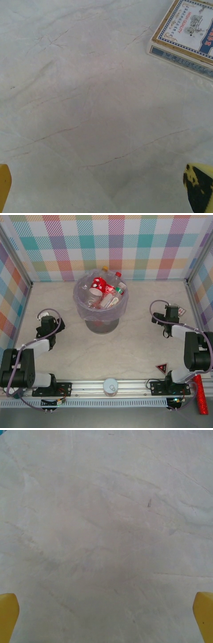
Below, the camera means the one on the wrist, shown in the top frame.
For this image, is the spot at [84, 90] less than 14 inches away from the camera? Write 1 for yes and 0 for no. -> 1
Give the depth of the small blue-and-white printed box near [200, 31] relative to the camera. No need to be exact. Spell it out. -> Six inches
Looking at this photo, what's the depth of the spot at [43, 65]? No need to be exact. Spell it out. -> Six inches
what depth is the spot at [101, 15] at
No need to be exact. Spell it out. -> Seven inches
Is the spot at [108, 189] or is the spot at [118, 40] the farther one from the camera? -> The spot at [118, 40]
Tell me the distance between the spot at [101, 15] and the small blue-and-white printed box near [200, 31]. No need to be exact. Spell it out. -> Four inches
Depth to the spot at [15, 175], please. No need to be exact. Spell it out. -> Five inches
